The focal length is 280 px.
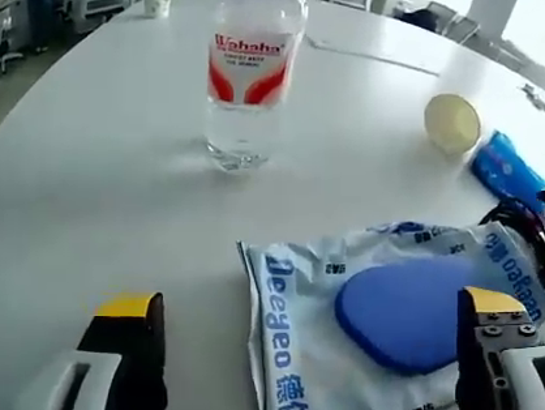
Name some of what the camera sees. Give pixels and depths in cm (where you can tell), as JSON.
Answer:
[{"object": "black cable", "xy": [526, 235]}, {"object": "water bottle", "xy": [247, 52]}, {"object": "blue tissue pack", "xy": [506, 170], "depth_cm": 24.5}, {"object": "white-and-blue plastic bag", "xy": [295, 307], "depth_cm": 13.9}, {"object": "round white table", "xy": [93, 170], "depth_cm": 19.1}, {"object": "tipped paper cup", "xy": [450, 122], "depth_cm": 25.4}]

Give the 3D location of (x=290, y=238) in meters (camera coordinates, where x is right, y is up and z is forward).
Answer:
(0.011, -0.022, 0.180)

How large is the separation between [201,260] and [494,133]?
0.343m

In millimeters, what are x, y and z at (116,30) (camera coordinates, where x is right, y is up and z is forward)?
(-321, 328, 401)

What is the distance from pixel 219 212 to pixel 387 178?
0.485ft

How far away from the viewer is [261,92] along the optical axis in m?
0.151

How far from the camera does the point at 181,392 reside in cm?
11.2

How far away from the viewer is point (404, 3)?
2262mm

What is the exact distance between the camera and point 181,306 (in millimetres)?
142

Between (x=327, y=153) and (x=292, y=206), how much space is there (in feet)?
0.236

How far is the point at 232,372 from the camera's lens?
4.86 inches

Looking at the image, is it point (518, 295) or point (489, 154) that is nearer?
point (518, 295)

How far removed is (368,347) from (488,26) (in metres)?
3.163

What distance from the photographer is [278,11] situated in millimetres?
116

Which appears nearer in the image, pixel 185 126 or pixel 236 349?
pixel 236 349

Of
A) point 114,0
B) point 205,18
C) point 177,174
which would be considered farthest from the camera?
point 114,0

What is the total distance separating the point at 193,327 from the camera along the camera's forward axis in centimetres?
13.6

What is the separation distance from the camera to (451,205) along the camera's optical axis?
0.219 metres
